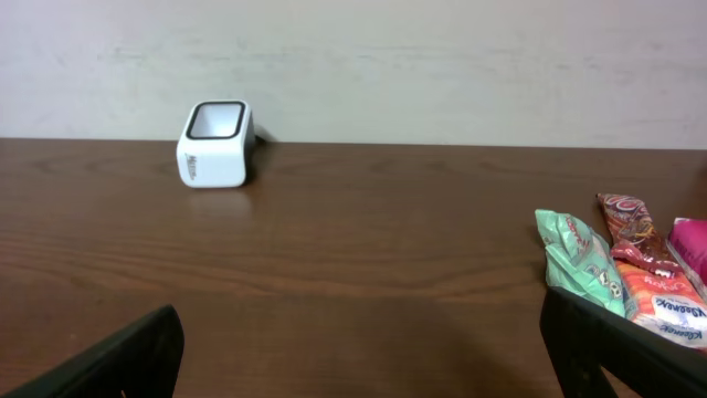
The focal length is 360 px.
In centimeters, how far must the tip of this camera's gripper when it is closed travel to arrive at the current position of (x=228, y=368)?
21.0

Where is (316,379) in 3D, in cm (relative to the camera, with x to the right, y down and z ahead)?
(-2.4, 13.0, 25.4)

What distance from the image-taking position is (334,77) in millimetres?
548

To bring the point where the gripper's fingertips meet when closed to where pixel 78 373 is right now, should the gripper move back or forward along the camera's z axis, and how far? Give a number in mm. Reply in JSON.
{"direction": "back", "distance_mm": 33}

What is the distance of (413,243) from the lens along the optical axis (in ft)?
1.258

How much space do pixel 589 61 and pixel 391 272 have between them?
441mm

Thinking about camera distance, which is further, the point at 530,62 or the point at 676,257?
the point at 530,62

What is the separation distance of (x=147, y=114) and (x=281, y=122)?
228mm

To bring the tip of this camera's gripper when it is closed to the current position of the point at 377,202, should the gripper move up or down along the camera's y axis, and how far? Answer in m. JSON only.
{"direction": "up", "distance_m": 0.028}

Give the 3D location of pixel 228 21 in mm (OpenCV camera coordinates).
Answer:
(-177, -255, 517)

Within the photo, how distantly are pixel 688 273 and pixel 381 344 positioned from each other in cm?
26.9

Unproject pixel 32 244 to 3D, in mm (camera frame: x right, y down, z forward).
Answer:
(-342, 51, 382)

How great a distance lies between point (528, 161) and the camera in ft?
1.810

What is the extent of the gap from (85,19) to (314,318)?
0.564 m

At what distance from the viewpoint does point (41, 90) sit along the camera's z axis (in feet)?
1.937

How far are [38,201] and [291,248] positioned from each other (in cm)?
35.1

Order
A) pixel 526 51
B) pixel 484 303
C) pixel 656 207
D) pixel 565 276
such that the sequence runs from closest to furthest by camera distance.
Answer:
1. pixel 565 276
2. pixel 484 303
3. pixel 656 207
4. pixel 526 51

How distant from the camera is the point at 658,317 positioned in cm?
26.3

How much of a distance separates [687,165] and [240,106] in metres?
0.677

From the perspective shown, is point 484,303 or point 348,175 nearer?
point 484,303

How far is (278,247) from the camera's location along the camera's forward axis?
0.380m

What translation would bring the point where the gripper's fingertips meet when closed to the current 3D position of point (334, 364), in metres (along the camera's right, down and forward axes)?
(-0.012, 0.089, 0.170)

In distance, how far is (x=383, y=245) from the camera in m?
0.382

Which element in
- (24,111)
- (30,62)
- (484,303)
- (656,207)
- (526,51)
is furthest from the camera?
(24,111)

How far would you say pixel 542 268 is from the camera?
13.82 inches

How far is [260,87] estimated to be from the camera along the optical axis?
563mm

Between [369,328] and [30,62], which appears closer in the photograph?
[369,328]
